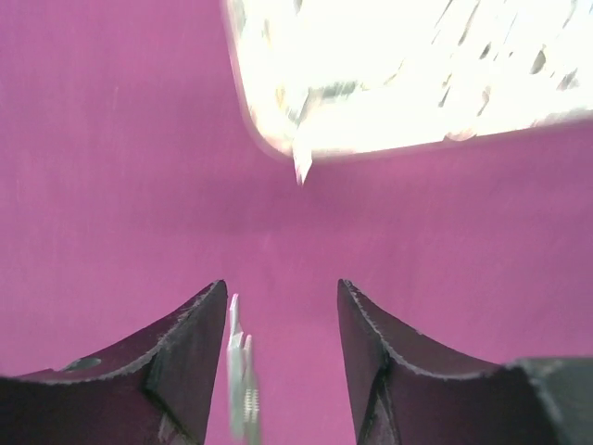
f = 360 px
Input: What's the depth of pixel x=393, y=283 in this frame in millimeters?
Output: Roughly 220 millimeters
Input: What's the depth of pixel x=101, y=134 in this frame in millimeters?
Output: Roughly 207 millimeters
Input: What's the depth of pixel x=541, y=311 in this frame in millimeters?
Output: Roughly 218 millimeters
